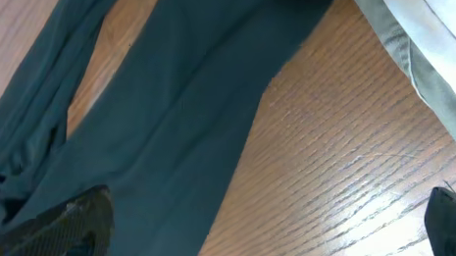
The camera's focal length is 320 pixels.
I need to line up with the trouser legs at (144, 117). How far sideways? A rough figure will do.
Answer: 0.11 meters to the left
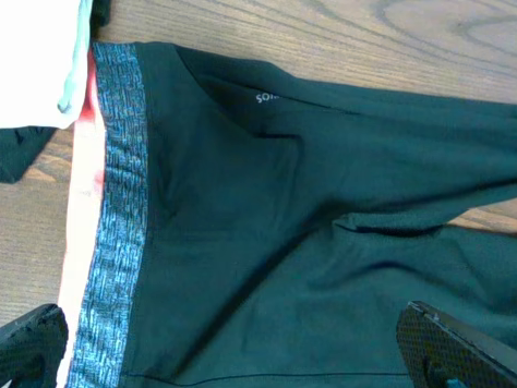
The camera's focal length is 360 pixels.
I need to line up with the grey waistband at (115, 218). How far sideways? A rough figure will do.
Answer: 0.09 meters to the left
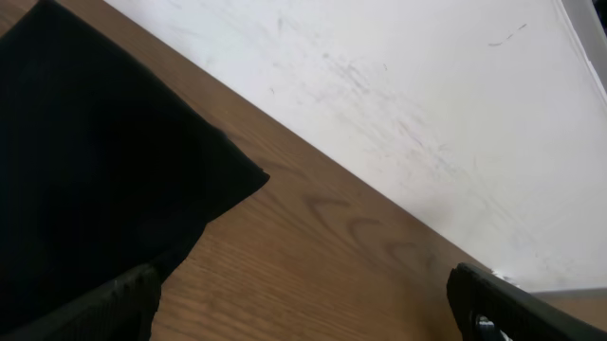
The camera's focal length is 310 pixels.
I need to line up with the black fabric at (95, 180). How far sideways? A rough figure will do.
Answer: 0.16 meters to the left
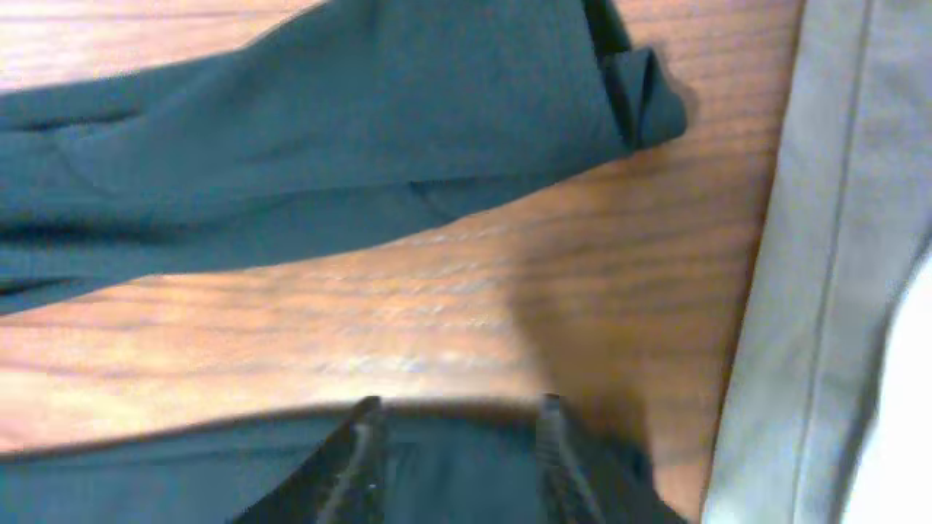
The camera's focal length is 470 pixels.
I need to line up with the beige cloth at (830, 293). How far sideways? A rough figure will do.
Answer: 0.09 meters to the right
